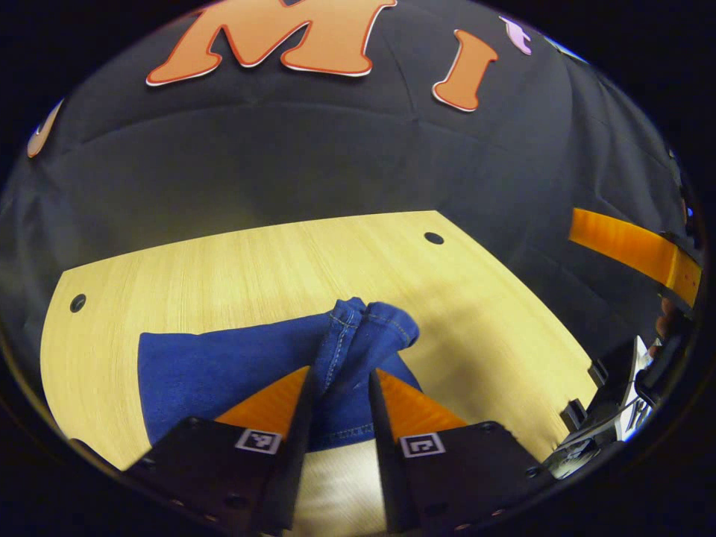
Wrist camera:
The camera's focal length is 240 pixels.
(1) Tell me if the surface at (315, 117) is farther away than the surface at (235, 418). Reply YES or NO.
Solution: YES
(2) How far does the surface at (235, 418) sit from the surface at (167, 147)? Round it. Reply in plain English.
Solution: The distance separating the surface at (167, 147) and the surface at (235, 418) is roughly 47 cm.
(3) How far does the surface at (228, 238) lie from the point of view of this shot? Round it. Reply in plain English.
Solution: The surface at (228, 238) is at a depth of 50 cm.
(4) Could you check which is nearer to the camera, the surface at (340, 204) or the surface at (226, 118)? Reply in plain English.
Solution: Of the two, the surface at (340, 204) and the surface at (226, 118), the one nearest the camera is the surface at (226, 118).
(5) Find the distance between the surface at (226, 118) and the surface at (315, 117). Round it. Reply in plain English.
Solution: The direct distance between the surface at (226, 118) and the surface at (315, 117) works out to 16 cm.
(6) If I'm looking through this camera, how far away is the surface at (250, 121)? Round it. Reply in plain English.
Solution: From the viewpoint of this photo, the surface at (250, 121) is 30 cm away.
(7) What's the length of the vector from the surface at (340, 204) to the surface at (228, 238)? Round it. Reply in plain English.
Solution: The estimated distance from the surface at (228, 238) to the surface at (340, 204) is 29 cm.
